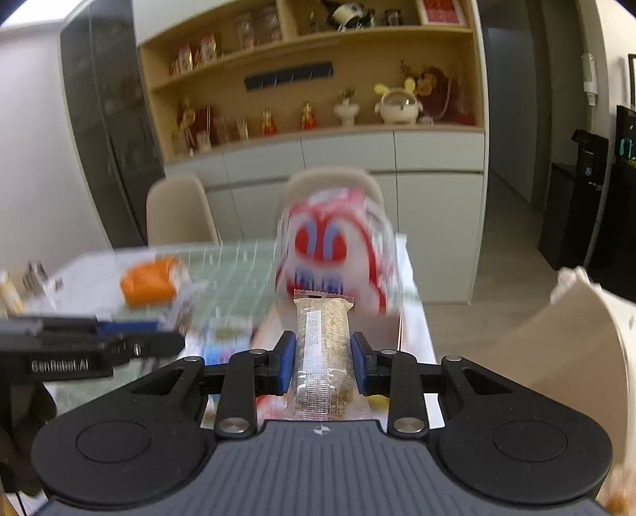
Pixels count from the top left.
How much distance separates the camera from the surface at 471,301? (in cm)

157.8cm

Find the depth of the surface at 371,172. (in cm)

127.6cm

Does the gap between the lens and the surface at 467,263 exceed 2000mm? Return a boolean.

false

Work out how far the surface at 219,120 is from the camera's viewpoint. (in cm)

145.8cm

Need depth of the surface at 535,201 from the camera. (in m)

2.360m

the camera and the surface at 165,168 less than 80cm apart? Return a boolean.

false

